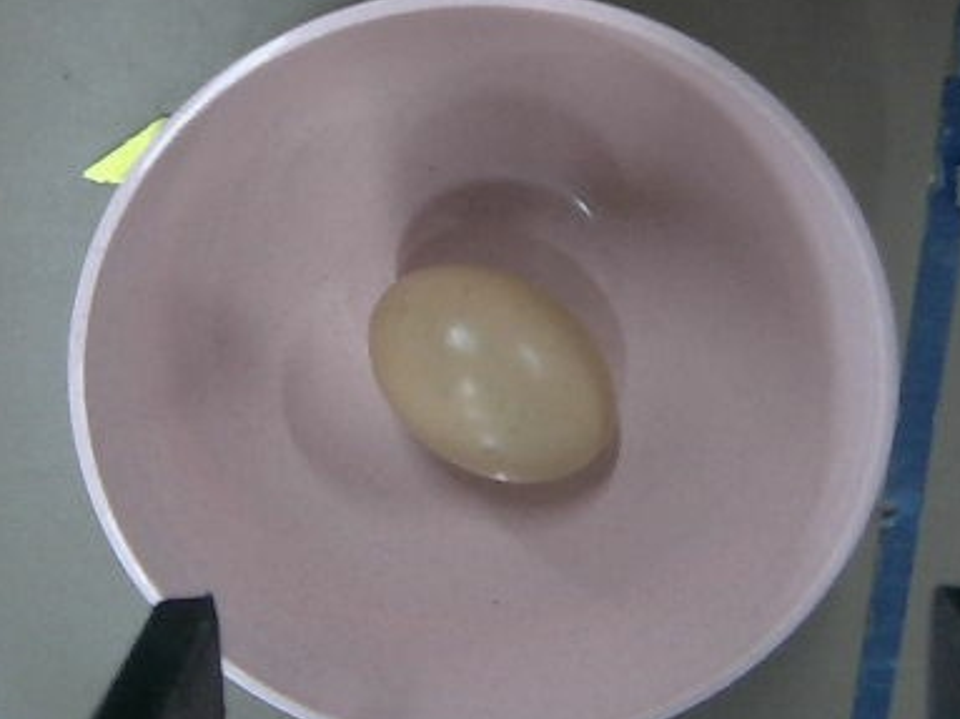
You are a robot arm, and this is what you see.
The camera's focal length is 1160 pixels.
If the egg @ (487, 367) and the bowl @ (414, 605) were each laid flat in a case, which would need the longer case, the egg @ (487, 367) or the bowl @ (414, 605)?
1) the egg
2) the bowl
2) the bowl
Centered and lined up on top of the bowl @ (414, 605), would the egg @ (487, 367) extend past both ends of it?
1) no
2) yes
1) no
